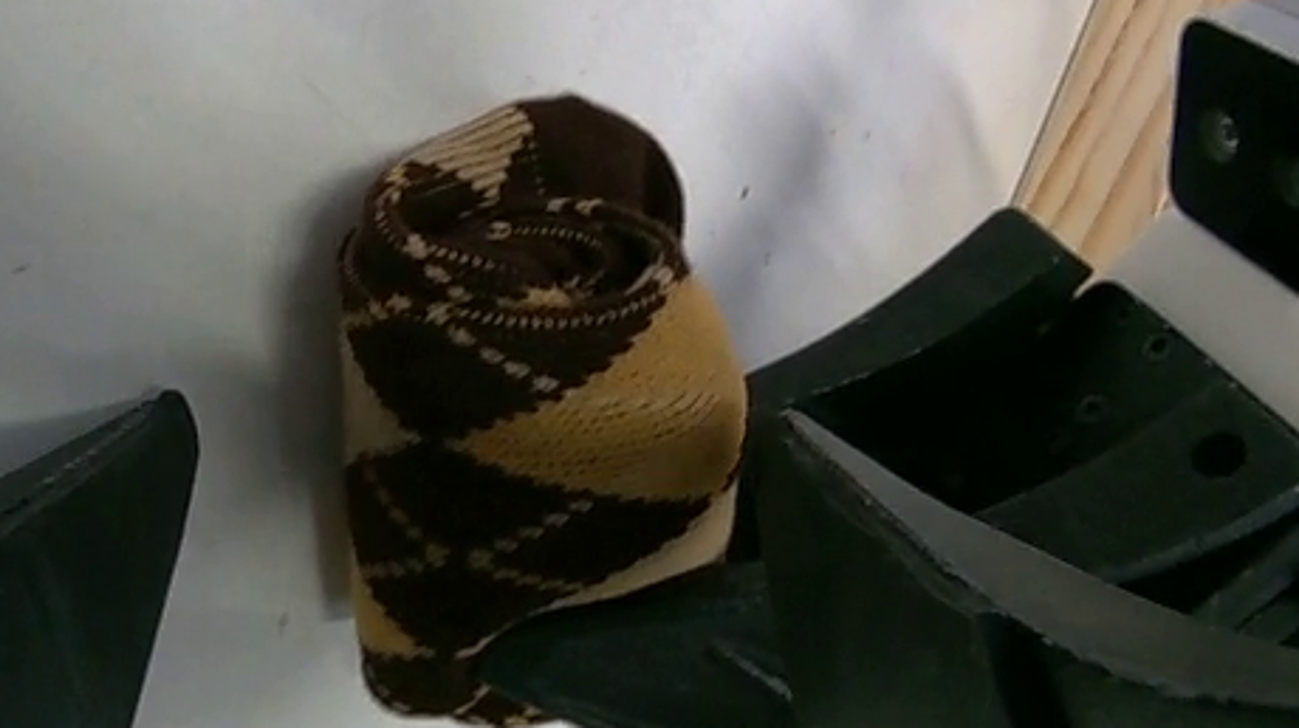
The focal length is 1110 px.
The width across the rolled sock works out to 2 inches.
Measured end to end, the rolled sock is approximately 3 inches.
